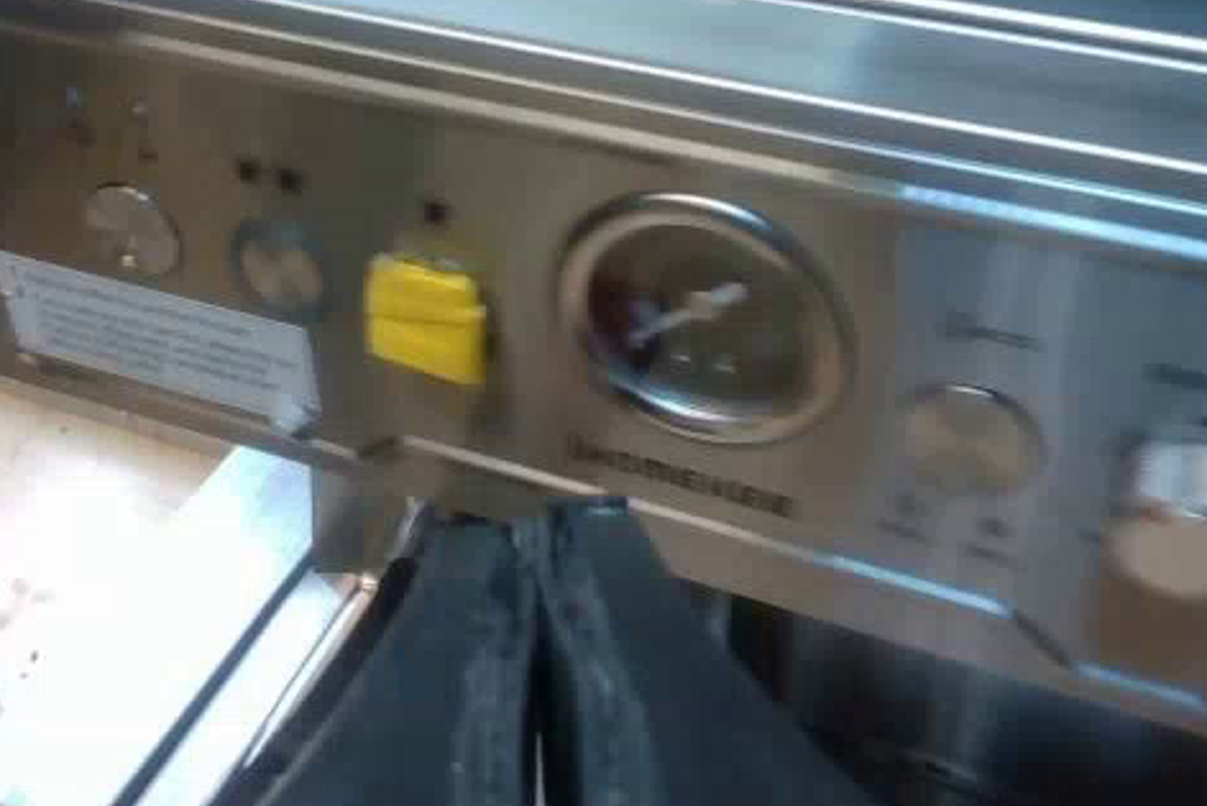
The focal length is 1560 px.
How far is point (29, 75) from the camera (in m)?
0.264
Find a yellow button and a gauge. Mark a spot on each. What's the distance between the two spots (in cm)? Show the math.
Yellow button: at (425, 316), depth ≈ 25.2 cm
Gauge: at (694, 303), depth ≈ 23.8 cm
Difference in the image plane ≈ 4.2 cm
Depth difference = 25.2 - 23.8 = 1.4 cm
Total distance = sqrt(difference in the image plane^2 + depth difference^2) = sqrt(4.2^2 + 1.4^2) = 4.4 cm
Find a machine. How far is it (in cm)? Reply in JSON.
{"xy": [471, 78], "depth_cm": 22.6}
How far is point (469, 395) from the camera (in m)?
0.267
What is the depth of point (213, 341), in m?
0.287
